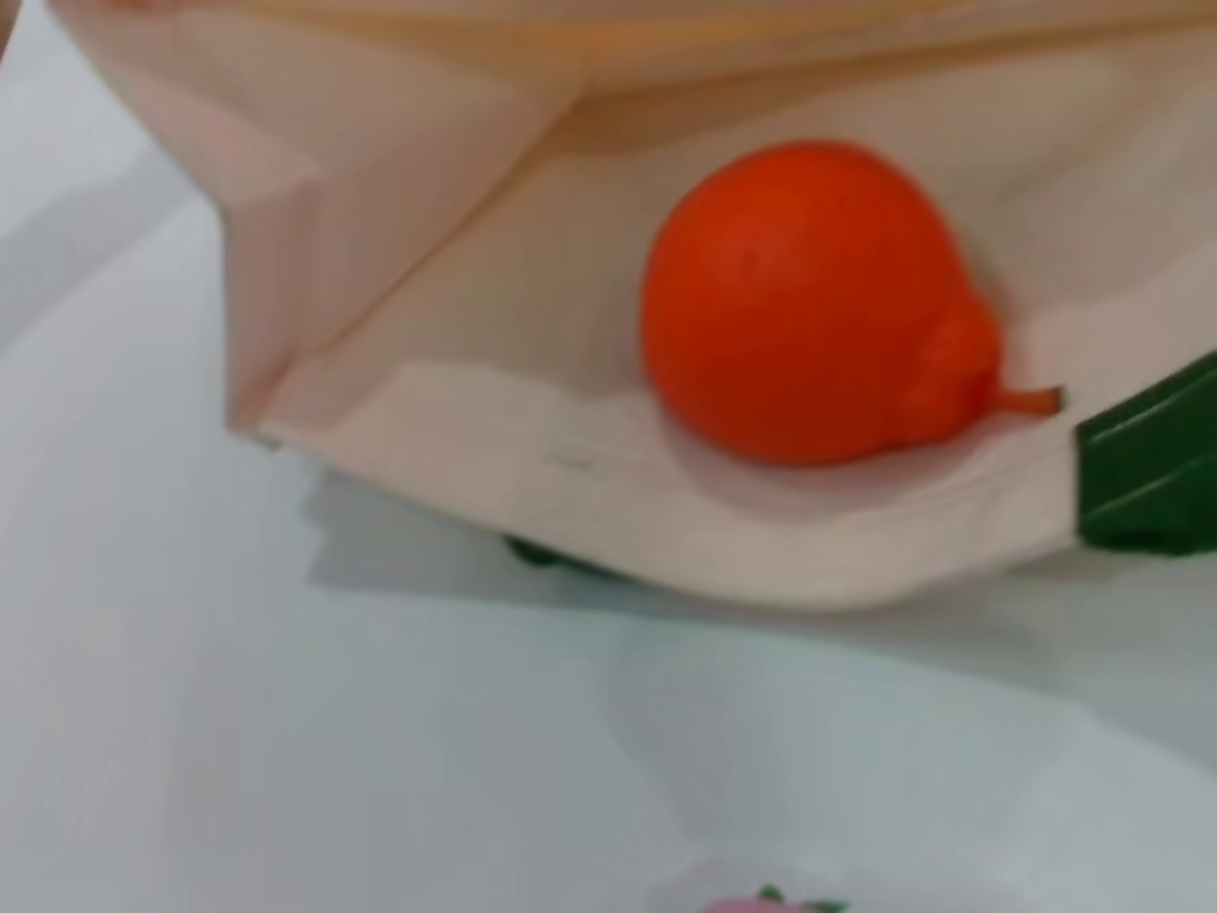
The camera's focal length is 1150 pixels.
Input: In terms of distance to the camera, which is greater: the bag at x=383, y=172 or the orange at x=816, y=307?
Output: bag
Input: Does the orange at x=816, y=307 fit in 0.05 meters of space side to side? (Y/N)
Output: N
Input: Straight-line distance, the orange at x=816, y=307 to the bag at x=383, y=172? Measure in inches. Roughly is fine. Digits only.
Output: 5
